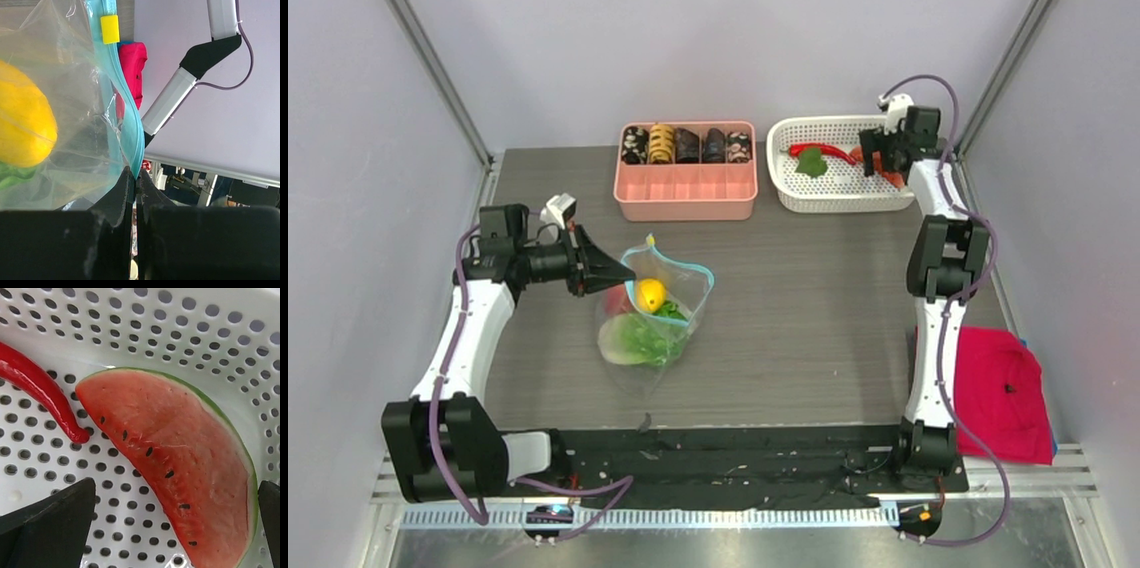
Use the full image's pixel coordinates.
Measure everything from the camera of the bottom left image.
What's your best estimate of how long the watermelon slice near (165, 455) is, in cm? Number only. 12.3
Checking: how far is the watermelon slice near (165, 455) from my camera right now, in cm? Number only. 16.4
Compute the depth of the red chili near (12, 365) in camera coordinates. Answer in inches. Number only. 6.2
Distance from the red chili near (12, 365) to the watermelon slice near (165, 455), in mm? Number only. 100
